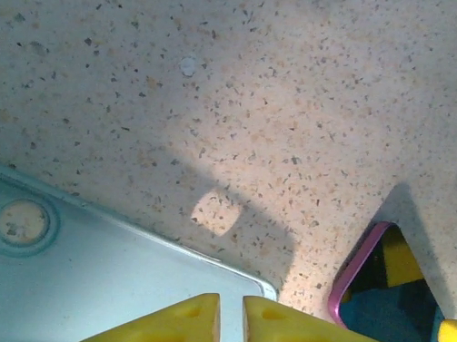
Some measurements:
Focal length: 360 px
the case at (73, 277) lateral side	left
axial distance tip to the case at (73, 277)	3.0 cm
